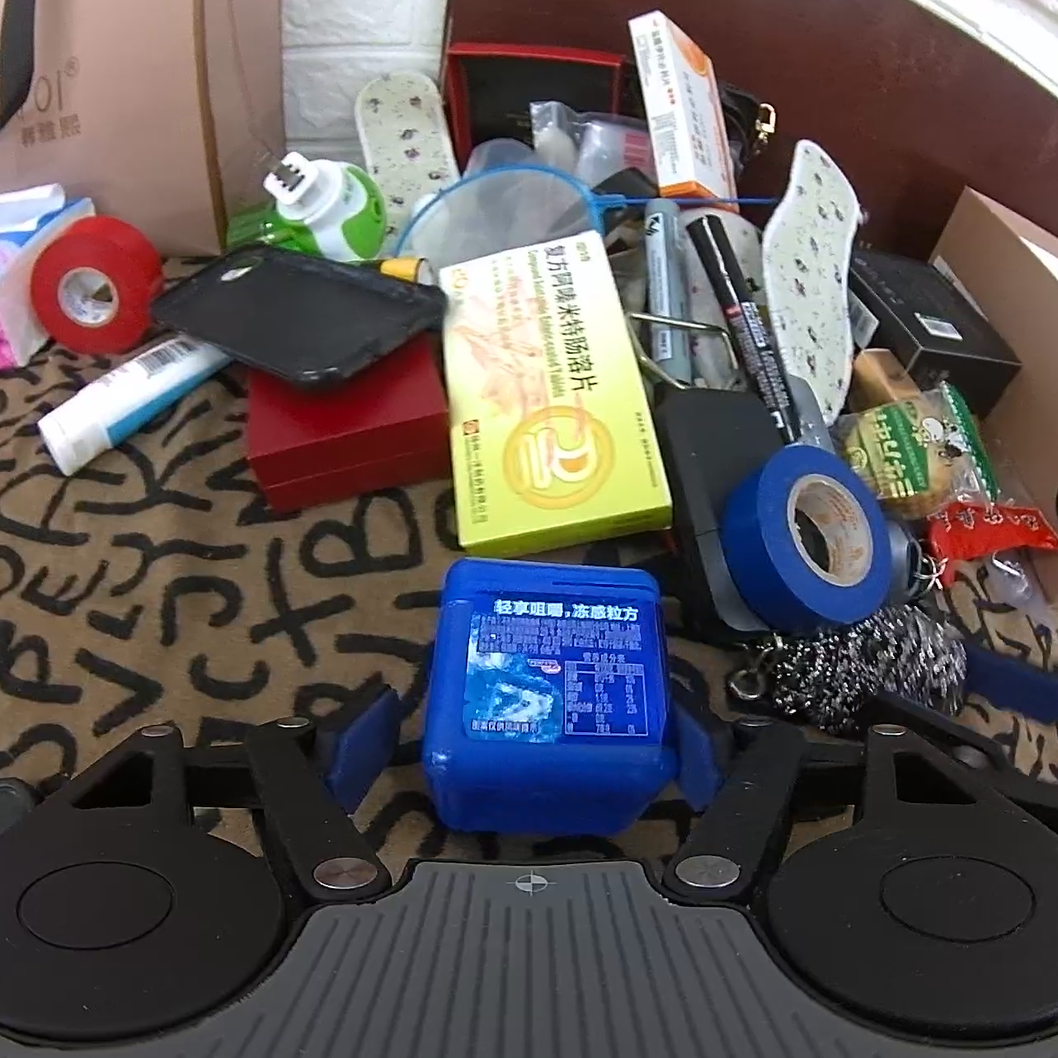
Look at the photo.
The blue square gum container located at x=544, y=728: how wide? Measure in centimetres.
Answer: 4.9 cm wide.
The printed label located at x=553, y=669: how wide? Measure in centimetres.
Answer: 3.7 cm wide.
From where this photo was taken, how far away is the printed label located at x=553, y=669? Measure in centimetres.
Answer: Close to 12.5 cm.
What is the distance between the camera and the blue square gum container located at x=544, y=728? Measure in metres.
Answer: Around 0.117 m.
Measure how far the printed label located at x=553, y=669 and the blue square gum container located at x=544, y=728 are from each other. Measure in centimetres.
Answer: Somewhere around 1.3 cm.
